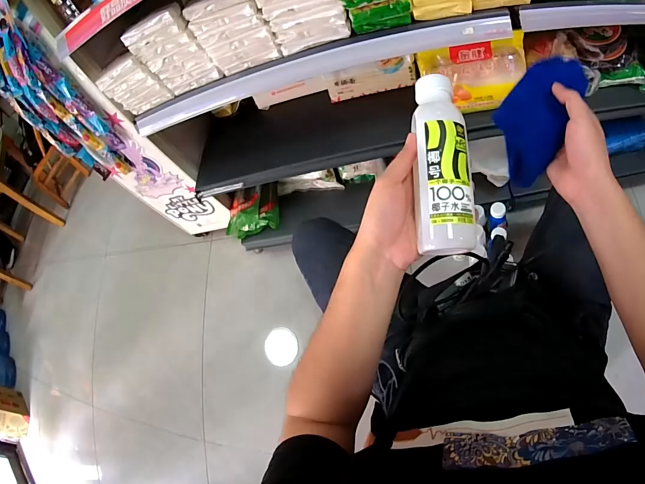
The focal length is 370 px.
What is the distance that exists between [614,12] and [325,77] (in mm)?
708

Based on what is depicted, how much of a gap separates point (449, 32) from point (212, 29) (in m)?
0.439

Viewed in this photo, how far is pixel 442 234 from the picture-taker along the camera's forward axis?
12.38 inches

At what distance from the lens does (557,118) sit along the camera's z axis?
1.020 feet

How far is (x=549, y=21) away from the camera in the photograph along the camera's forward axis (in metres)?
0.478

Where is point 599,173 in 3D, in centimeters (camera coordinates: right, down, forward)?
(25.7, -5.9, 26.9)

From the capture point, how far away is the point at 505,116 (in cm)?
36.9

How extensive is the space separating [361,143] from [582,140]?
31.45 inches

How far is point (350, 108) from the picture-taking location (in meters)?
0.978

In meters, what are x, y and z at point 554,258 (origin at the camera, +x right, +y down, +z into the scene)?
(0.360, 0.035, 0.496)

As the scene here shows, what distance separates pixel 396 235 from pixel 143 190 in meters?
1.031

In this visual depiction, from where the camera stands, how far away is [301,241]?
734 mm

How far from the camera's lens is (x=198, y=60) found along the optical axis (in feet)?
2.157

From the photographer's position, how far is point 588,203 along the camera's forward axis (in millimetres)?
283

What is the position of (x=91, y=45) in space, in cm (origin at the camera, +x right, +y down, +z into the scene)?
(-56.1, -40.9, 63.4)

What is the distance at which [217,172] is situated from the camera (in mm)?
1207

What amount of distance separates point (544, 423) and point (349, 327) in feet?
0.665
